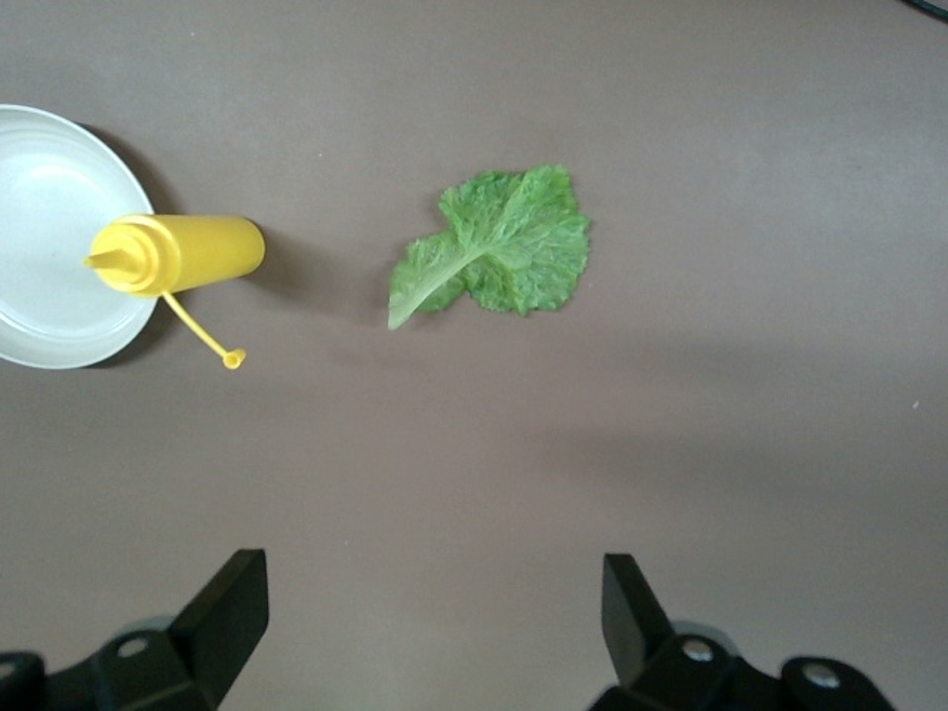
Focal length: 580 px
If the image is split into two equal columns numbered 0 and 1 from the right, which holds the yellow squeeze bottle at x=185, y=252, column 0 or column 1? column 1
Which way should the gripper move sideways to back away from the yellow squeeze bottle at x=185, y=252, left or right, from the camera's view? right
